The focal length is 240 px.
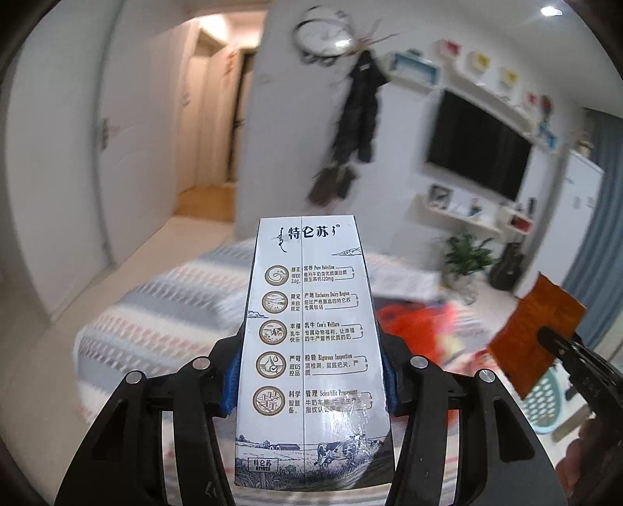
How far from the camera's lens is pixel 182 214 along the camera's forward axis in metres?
2.21

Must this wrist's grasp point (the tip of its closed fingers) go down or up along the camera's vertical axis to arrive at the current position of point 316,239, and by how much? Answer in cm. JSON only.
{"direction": "up", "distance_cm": 4.5}

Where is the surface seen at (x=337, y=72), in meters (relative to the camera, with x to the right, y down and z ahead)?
(0.177, -1.282, 1.287)

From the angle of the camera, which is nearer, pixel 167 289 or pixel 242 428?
pixel 242 428

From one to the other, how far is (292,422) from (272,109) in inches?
70.67

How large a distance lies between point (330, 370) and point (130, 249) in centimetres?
199.9

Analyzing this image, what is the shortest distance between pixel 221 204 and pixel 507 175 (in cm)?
295.6

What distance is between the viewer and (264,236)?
13.1 centimetres

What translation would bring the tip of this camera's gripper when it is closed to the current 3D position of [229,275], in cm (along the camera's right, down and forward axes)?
(-12.3, -0.8, 21.5)

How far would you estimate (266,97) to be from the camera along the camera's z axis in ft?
4.61

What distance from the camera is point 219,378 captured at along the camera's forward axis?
0.07m

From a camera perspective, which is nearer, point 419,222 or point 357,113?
point 357,113

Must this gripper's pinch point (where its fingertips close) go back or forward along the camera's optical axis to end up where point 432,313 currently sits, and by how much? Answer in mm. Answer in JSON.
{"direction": "forward", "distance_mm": 75}

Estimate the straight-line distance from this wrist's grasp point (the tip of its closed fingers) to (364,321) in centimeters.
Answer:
4.1

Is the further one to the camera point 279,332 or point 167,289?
point 167,289

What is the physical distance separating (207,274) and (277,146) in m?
1.51

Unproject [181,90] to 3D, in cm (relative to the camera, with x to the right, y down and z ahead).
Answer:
(-122.1, -157.5, 158.6)

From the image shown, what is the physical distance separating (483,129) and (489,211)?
0.76 metres

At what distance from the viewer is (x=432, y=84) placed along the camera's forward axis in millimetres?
1220

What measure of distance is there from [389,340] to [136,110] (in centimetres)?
191.5

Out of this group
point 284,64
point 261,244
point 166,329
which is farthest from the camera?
point 284,64

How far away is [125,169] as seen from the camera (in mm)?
1217

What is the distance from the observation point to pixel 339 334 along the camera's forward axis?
0.305 feet

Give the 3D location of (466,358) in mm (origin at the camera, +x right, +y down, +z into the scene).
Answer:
(235, 152, 284)

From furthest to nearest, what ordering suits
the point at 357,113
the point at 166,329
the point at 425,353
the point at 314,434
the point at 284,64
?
the point at 284,64 > the point at 357,113 > the point at 166,329 > the point at 425,353 > the point at 314,434

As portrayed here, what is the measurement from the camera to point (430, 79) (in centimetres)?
121.8

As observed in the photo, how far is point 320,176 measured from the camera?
54.82 inches
